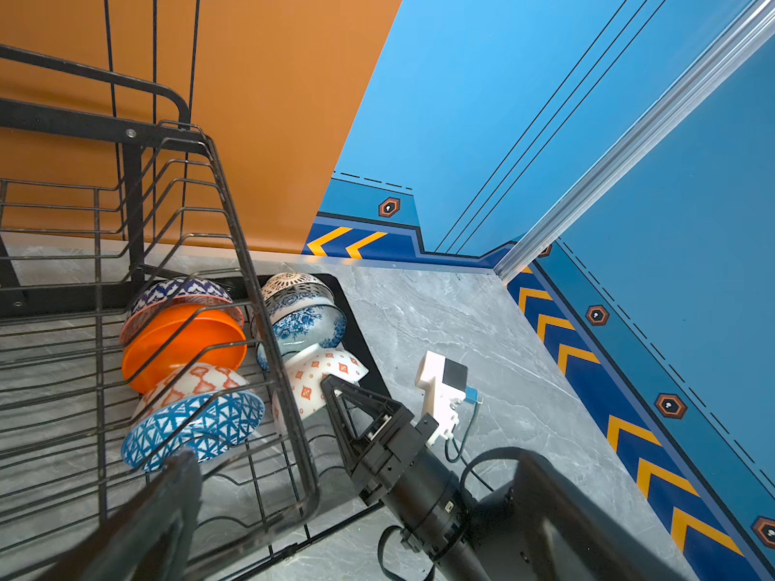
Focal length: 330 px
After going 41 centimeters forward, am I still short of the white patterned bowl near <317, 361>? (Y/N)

N

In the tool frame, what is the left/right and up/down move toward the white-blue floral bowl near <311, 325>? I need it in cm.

Go 6.3 centimeters left and 16.5 centimeters down.

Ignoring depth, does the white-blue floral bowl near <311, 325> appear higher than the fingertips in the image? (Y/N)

Y.

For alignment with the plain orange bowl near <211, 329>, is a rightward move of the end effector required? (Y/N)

N

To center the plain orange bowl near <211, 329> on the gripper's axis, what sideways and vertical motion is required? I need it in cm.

To line the gripper up with the plain orange bowl near <211, 329> in its own frame, it should move 14.4 centimeters left and 9.4 centimeters down.

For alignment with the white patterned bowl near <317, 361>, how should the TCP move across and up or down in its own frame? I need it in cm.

Move the gripper 4.0 centimeters left and 13.1 centimeters down.

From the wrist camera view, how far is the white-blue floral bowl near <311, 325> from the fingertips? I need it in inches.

Distance is 14.6 inches.

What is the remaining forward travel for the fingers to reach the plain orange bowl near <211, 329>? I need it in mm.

Approximately 211 millimeters.

